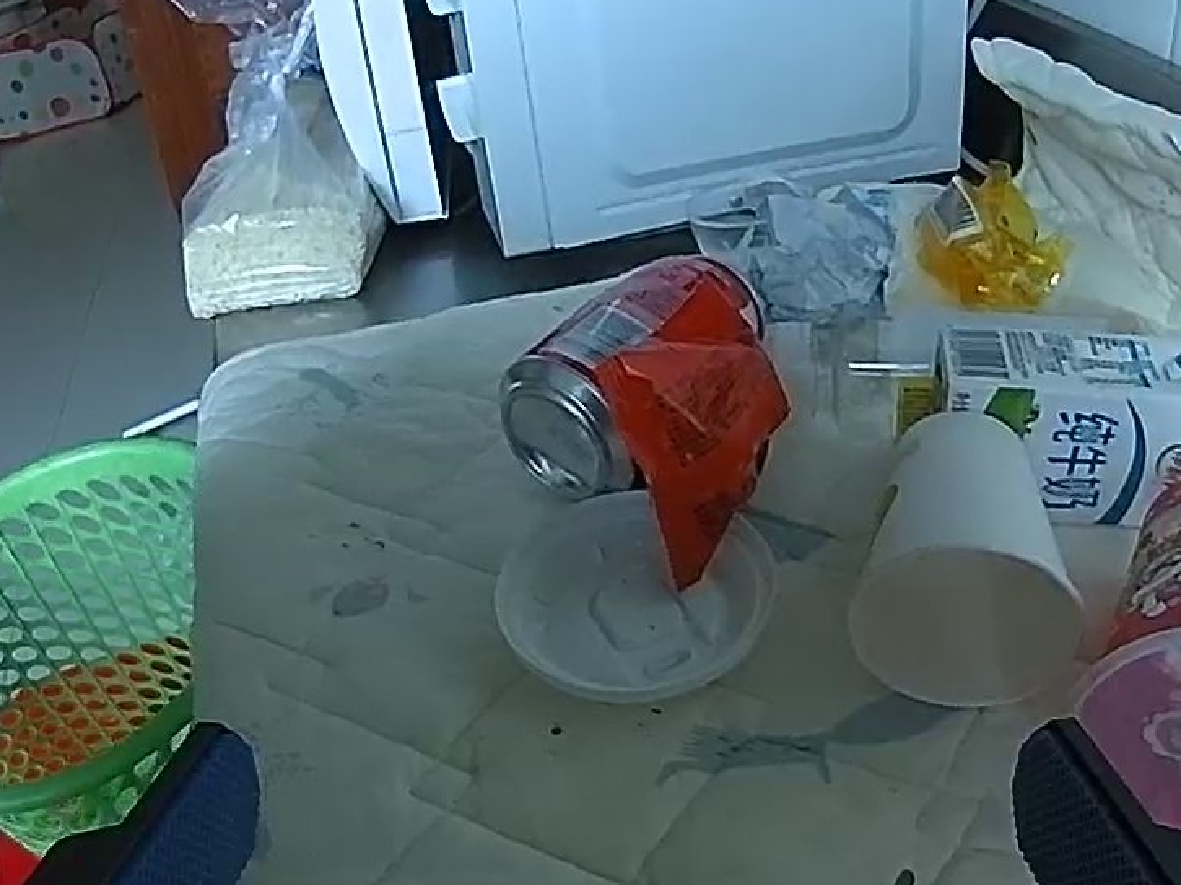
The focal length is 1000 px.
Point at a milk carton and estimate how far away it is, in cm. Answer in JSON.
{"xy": [1095, 401], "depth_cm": 32.9}
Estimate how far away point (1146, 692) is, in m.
0.281
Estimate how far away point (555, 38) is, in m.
0.477
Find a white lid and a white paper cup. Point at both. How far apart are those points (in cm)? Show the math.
White lid: pixel (615, 610), depth ≈ 34.9 cm
White paper cup: pixel (963, 570), depth ≈ 27.9 cm
Gap across the image ≈ 10.4 cm
Depth gap = 34.9 - 27.9 = 7.0 cm
Total distance = √(gap across the image² + depth gap²) = √(10.4² + 7.0²) = 12.5 cm
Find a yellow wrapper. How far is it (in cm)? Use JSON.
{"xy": [991, 239], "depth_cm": 44.1}
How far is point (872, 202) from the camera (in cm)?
41.8
